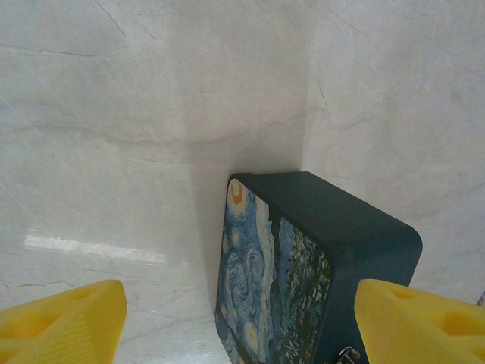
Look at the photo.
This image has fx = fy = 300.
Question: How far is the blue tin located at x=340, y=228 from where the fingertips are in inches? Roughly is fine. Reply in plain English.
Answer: Distance from the claw tips to the blue tin located at x=340, y=228 is estimated at 4 inches.

